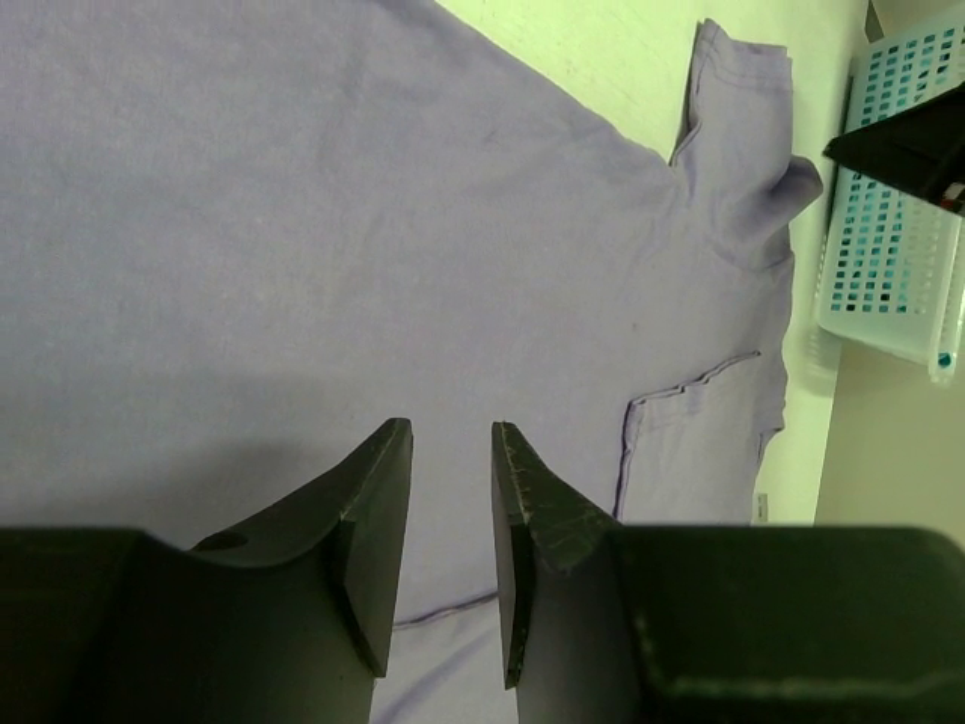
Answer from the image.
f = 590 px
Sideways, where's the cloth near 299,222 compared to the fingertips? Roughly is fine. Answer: Left: 48 mm.
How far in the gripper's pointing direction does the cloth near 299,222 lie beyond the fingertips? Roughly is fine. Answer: 69 mm.
